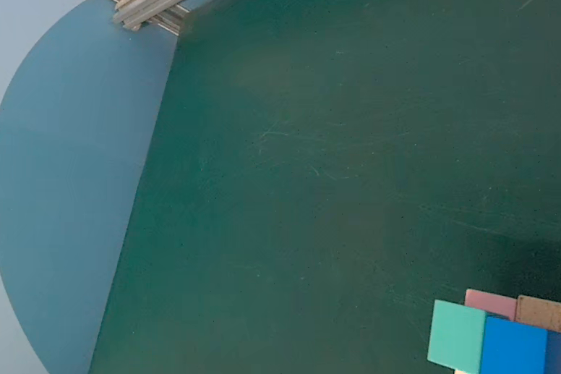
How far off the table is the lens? 303 mm.
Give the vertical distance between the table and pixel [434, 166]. 0 mm.
